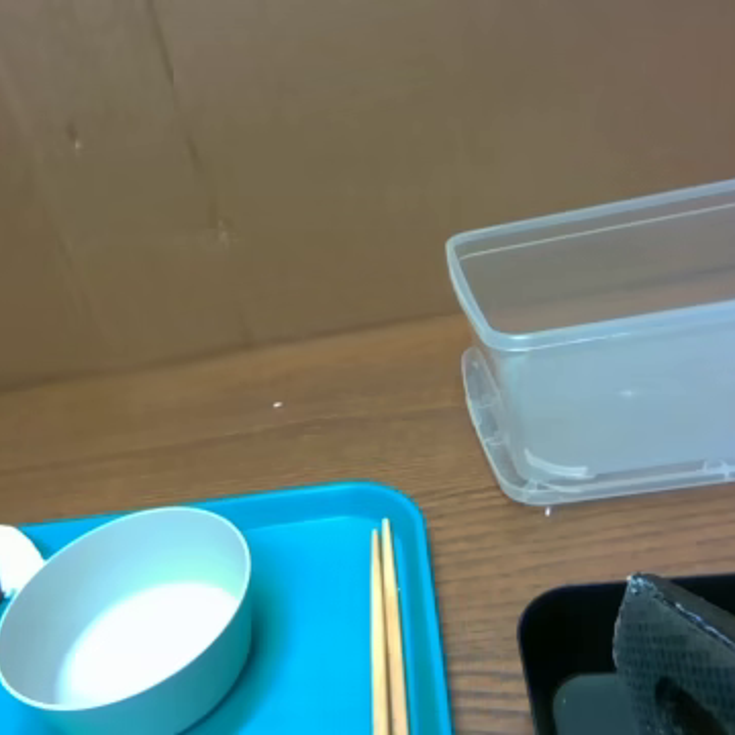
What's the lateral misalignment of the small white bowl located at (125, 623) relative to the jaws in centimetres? Roughly 9.2cm left for the small white bowl.
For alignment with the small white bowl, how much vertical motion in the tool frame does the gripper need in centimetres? Jog 19.7cm down.
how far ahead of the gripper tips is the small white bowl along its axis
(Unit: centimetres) Close to 18.7cm.
